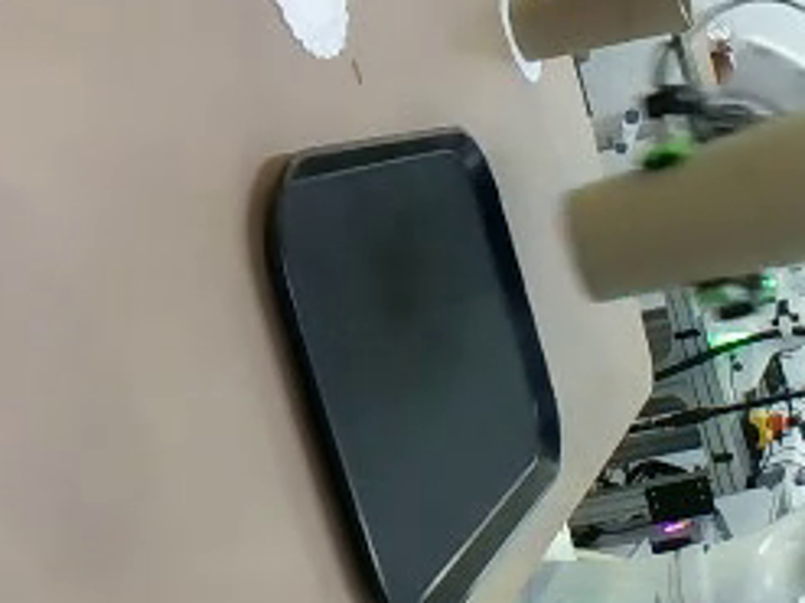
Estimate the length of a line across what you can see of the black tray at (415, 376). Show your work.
Physical span ≈ 26.3 cm
Edges: (358, 144), (477, 577)
Apparent span = √((477 − 358)² + (577 − 144)²) = 449 px
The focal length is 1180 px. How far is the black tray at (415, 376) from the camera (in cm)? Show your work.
Depth = focal length × physical span ÷ apparent span = 1180 × 26.3 ÷ 449 = 69.1 cm
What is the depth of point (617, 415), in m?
1.090
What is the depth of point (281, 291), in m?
0.551
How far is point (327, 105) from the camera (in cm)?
66.5
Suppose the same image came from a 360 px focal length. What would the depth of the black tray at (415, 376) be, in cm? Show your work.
Depth = focal length × physical span ÷ apparent span = 360 × 26.3 ÷ 449 = 21.1 cm
